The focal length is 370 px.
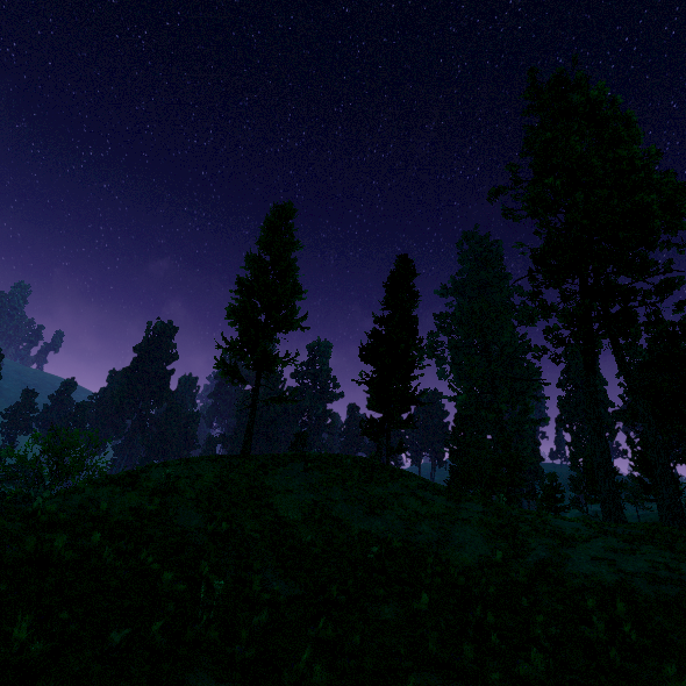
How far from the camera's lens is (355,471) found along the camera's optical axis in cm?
1871

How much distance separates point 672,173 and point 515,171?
1180 cm

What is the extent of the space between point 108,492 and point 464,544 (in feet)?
41.7

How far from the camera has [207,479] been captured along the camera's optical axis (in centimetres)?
1518

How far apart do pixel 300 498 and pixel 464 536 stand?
21.2ft

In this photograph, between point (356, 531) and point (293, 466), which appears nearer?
point (356, 531)

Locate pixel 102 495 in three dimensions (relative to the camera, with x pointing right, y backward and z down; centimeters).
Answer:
(-813, -1274, 518)

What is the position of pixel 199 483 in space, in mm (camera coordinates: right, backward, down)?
(-5645, -14776, 5510)

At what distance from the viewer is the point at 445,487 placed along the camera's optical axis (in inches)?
816

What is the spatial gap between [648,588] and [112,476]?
18.4m

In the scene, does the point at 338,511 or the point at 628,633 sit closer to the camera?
the point at 628,633

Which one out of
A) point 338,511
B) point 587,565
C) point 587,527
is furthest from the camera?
point 587,527

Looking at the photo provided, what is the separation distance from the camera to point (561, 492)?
2788cm

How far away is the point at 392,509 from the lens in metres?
15.7

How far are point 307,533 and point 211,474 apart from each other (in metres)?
5.01

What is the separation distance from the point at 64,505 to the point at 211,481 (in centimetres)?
469

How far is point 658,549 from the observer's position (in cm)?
1373

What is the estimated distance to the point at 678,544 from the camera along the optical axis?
47.6ft

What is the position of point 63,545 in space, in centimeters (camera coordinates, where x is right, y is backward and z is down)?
(-555, -749, 403)

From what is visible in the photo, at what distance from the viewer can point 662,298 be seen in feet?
86.9

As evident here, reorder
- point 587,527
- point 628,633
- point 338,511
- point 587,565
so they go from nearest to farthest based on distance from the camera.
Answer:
point 628,633, point 587,565, point 338,511, point 587,527

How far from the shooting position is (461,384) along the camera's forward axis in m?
78.8

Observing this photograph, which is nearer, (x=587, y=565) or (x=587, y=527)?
(x=587, y=565)
